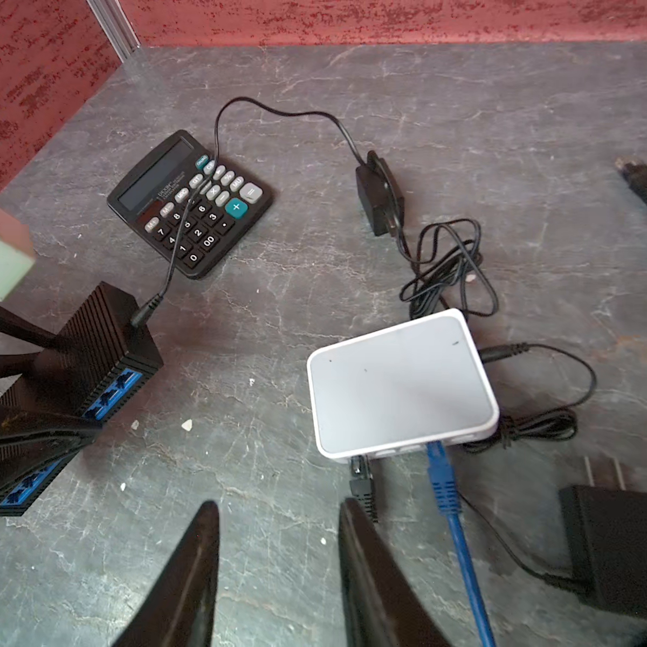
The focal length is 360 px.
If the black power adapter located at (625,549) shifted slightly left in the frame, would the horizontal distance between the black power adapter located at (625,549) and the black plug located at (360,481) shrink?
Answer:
Yes.
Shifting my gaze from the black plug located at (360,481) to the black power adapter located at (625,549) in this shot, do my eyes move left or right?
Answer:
Right.
